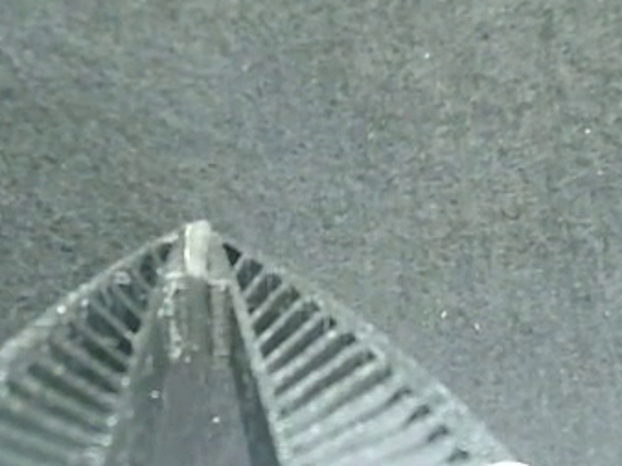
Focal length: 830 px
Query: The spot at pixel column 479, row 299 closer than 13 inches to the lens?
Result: Yes.
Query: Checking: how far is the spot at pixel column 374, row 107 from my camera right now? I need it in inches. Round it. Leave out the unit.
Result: 6
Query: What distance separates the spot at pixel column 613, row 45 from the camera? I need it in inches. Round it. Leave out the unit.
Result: 6
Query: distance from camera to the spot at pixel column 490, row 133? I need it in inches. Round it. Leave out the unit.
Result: 6
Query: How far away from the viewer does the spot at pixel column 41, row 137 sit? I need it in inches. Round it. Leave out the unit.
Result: 6
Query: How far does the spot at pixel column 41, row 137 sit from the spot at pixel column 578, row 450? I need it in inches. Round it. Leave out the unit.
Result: 5
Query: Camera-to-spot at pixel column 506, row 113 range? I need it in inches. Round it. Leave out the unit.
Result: 6
